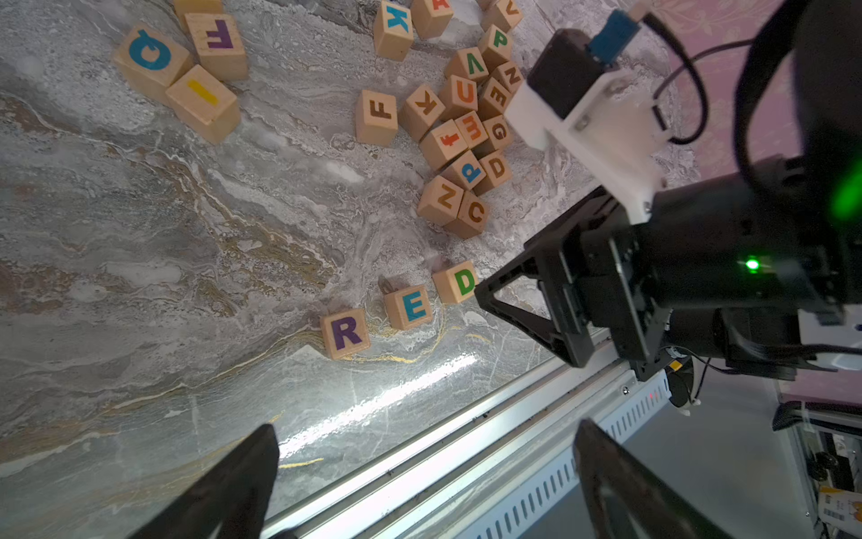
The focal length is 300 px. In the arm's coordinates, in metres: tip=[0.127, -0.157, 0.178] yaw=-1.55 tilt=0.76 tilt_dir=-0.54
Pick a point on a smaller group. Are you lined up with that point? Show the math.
Smaller group: at (186, 60)
Spot straight below the gripper: (333, 361)
Gap right in the picture ~ -0.109 m
Gap up in the picture ~ 0.193 m
Picture right, in the arm's axes = (cos(yaw), sin(yaw)) = (cos(-1.55), sin(-1.55)) = (0.021, -1.000)
Picture up, in the arm's axes = (-sin(yaw), cos(yaw)) = (1.000, 0.021)
Move = gap right * picture right + gap up * picture up = -0.109 * (0.021, -1.000) + 0.193 * (1.000, 0.021) = (0.191, 0.113) m
Target = tip + move = (0.127, -0.157) + (0.191, 0.113) = (0.318, -0.044) m
Distance to move = sqrt(0.191**2 + 0.113**2) = 0.222 m
Lined up (within 0.02 m)? 0.222 >= 0.02, so no
